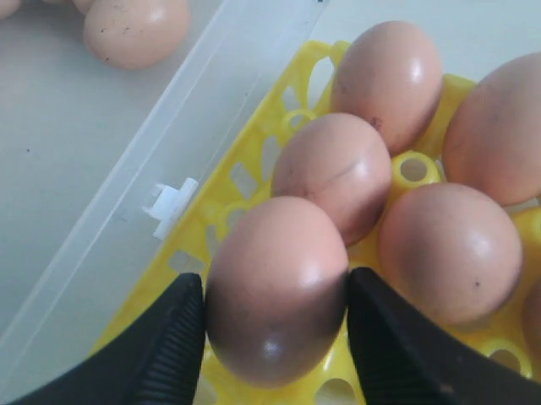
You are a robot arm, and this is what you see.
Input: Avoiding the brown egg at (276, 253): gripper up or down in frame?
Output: Down.
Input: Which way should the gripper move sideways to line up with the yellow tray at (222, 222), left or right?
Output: Left.
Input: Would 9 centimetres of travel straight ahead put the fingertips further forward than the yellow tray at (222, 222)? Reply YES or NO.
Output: YES.
